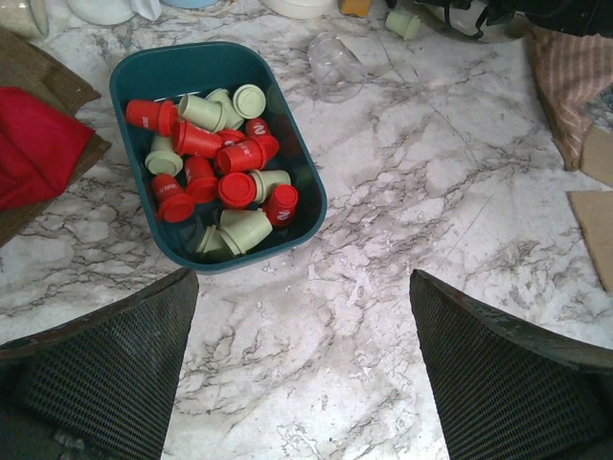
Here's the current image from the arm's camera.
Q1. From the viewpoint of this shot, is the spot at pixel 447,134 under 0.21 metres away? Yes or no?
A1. no

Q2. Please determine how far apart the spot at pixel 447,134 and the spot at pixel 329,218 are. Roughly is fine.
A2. around 0.23 metres

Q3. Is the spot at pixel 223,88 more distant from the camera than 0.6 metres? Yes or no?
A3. no

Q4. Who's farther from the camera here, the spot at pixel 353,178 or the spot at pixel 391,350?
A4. the spot at pixel 353,178

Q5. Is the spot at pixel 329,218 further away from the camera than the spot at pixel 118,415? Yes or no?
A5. yes

